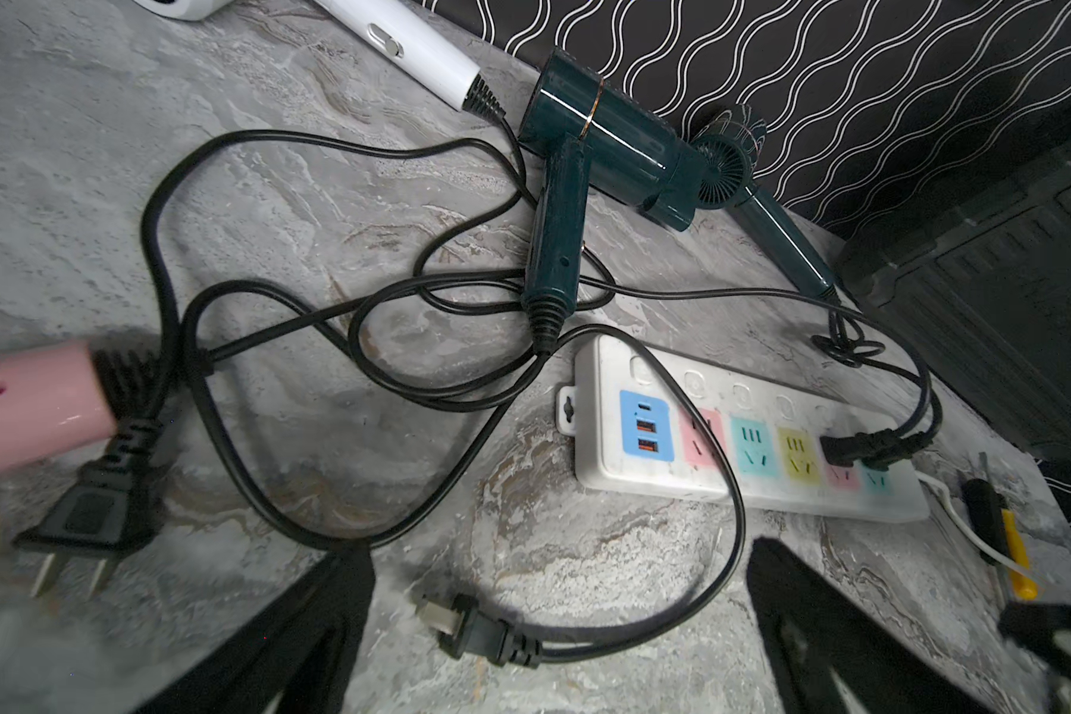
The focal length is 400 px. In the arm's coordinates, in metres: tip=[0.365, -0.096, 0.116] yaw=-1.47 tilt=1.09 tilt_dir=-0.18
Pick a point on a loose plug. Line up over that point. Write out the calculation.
Loose plug: pixel (471, 632)
Going straight down, the gripper lands at: (451, 580)
Error right in the image ≈ 0.003 m
Error up in the image ≈ -0.016 m
Image right, in the arm's axes = (cos(yaw), sin(yaw)) = (cos(-1.47), sin(-1.47)) = (0.101, -0.995)
Image up, in the arm's axes = (-sin(yaw), cos(yaw)) = (0.995, 0.101)
Move = error right · image right + error up · image up = 0.003 · (0.101, -0.995) + (-0.016) · (0.995, 0.101) = (-0.016, -0.005) m
Target = tip + move = (0.365, -0.096) + (-0.016, -0.005) = (0.349, -0.101) m
Distance to move = √((-0.016)² + (-0.005)²) = 0.017 m
Lined up before the move (within 0.02 m)? 0.017 < 0.02, so yes
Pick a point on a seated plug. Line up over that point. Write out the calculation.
Seated plug: pixel (858, 447)
Going straight down, the gripper lands at: (451, 580)
Error right in the image ≈ 0.263 m
Error up in the image ≈ 0.076 m
Image right, in the arm's axes = (cos(yaw), sin(yaw)) = (cos(-1.47), sin(-1.47)) = (0.101, -0.995)
Image up, in the arm's axes = (-sin(yaw), cos(yaw)) = (0.995, 0.101)
Move = error right · image right + error up · image up = 0.263 · (0.101, -0.995) + 0.076 · (0.995, 0.101) = (0.102, -0.254) m
Target = tip + move = (0.365, -0.096) + (0.102, -0.254) = (0.467, -0.350) m
Distance to move = √(0.102² + (-0.254)²) = 0.274 m
Lined up before the move (within 0.02 m)? 0.274 ≥ 0.02, so no
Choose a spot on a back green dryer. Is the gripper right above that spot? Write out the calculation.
Back green dryer: pixel (781, 238)
Going straight down, the gripper lands at: (451, 580)
Error right in the image ≈ 0.278 m
Error up in the image ≈ 0.276 m
Image right, in the arm's axes = (cos(yaw), sin(yaw)) = (cos(-1.47), sin(-1.47)) = (0.101, -0.995)
Image up, in the arm's axes = (-sin(yaw), cos(yaw)) = (0.995, 0.101)
Move = error right · image right + error up · image up = 0.278 · (0.101, -0.995) + 0.276 · (0.995, 0.101) = (0.303, -0.249) m
Target = tip + move = (0.365, -0.096) + (0.303, -0.249) = (0.668, -0.345) m
Distance to move = √(0.303² + (-0.249)²) = 0.392 m
Lined up (within 0.02 m)? 0.392 ≥ 0.02, so no
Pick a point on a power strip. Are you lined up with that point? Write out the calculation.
Power strip: pixel (742, 432)
Going straight down, the gripper lands at: (451, 580)
Error right in the image ≈ 0.167 m
Error up in the image ≈ 0.077 m
Image right, in the arm's axes = (cos(yaw), sin(yaw)) = (cos(-1.47), sin(-1.47)) = (0.101, -0.995)
Image up, in the arm's axes = (-sin(yaw), cos(yaw)) = (0.995, 0.101)
Move = error right · image right + error up · image up = 0.167 · (0.101, -0.995) + 0.077 · (0.995, 0.101) = (0.093, -0.158) m
Target = tip + move = (0.365, -0.096) + (0.093, -0.158) = (0.458, -0.254) m
Distance to move = √(0.093² + (-0.158)²) = 0.183 m
Lined up (within 0.02 m)? 0.183 ≥ 0.02, so no
